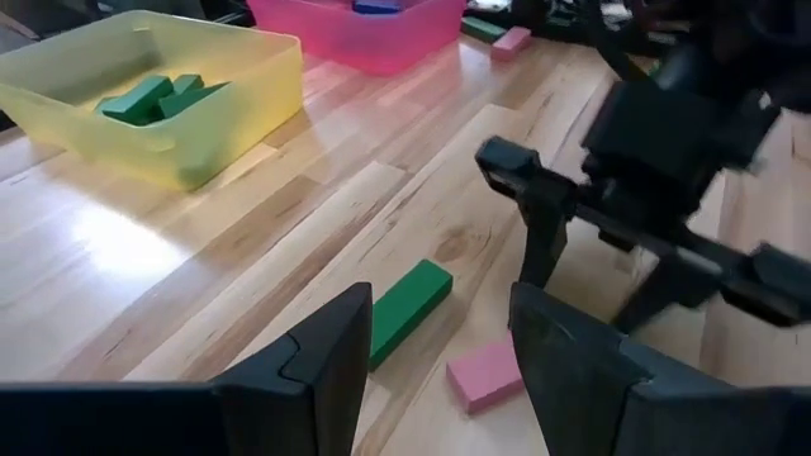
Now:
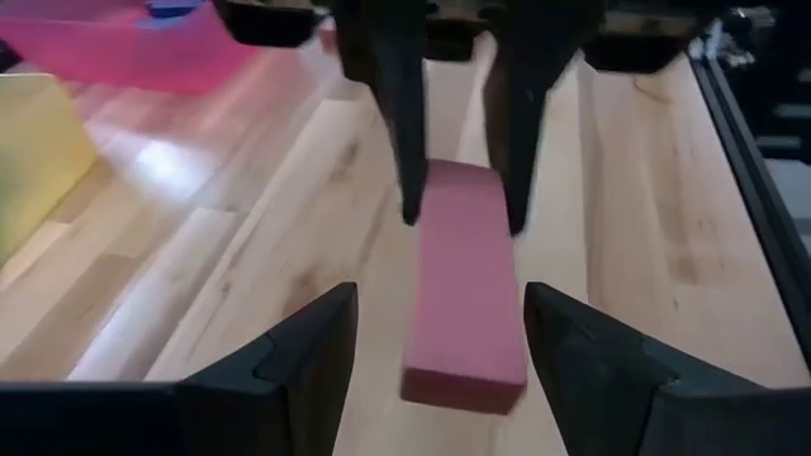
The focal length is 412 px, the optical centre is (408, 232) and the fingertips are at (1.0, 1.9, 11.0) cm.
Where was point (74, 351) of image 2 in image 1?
[270, 239]
